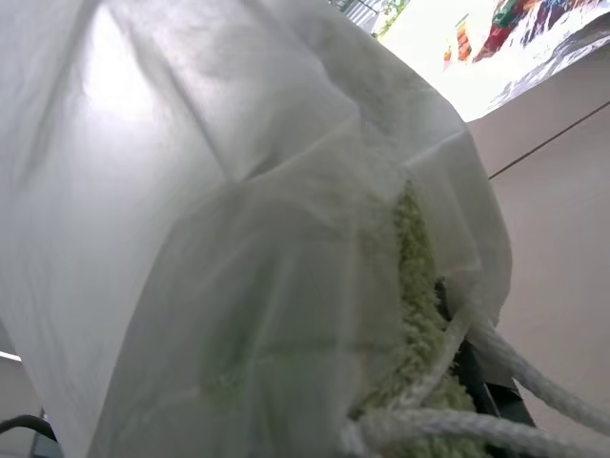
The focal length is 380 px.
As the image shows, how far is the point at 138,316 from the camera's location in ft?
0.27

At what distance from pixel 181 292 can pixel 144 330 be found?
1.1 centimetres

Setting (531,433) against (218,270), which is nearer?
(531,433)

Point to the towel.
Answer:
(419, 285)

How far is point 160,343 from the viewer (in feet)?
0.25

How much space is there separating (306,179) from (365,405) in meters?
0.05

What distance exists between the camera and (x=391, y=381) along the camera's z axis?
0.08 metres

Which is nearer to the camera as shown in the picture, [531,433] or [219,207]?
[531,433]

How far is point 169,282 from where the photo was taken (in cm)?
8.5

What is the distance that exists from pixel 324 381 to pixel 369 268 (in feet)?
0.08

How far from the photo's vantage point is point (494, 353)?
3.39 inches

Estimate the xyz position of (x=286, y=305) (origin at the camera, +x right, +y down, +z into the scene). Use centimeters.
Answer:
(-0.3, 1.6, 7.9)

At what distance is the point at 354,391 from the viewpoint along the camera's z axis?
0.08 metres

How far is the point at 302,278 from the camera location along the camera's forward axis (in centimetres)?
8.0

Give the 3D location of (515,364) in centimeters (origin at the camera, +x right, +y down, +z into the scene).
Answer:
(5.0, 3.1, 8.7)

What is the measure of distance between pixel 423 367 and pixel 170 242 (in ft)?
0.21

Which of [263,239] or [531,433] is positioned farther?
[263,239]

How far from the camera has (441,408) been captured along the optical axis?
0.249 feet

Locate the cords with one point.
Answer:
(519,367)
